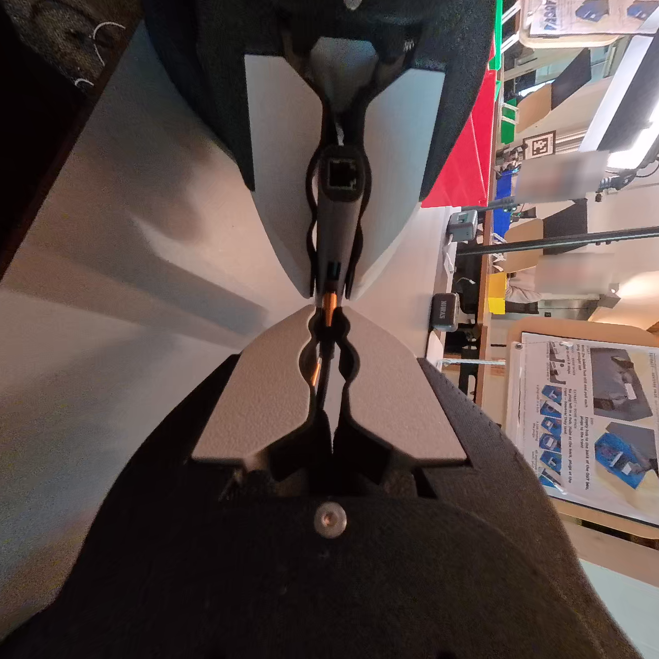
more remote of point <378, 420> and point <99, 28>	point <99, 28>
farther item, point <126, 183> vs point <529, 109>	point <529, 109>
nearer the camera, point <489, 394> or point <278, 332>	point <278, 332>
